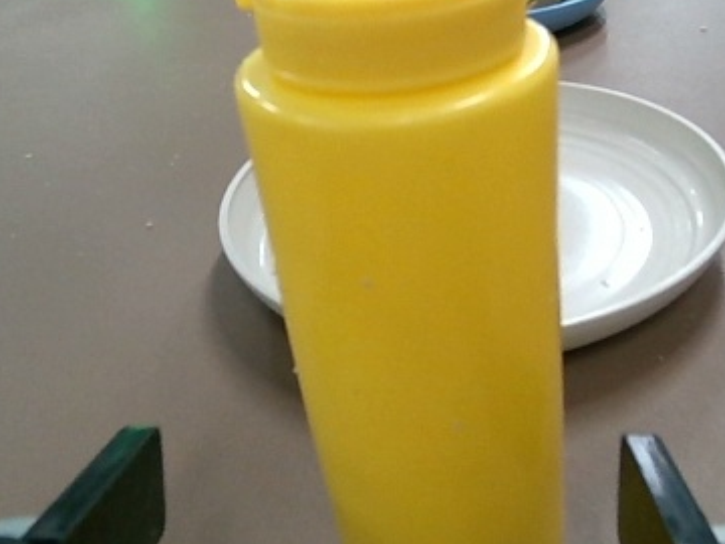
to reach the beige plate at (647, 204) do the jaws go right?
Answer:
yes
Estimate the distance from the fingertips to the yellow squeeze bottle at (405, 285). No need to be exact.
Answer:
approx. 71 mm
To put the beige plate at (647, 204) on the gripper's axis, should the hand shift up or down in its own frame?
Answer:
up
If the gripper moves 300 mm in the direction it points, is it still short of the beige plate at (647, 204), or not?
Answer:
no
